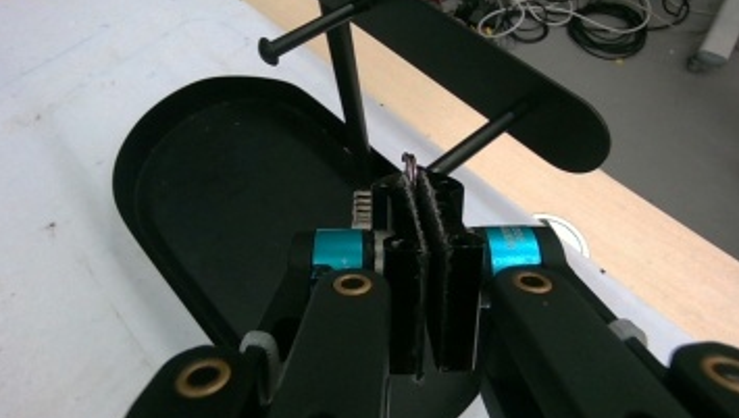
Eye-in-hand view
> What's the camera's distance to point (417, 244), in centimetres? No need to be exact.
8 centimetres
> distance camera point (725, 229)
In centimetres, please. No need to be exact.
108 centimetres
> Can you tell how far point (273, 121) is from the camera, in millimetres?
357 millimetres
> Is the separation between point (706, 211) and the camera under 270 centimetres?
yes
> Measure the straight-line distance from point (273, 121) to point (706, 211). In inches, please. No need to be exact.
46 inches
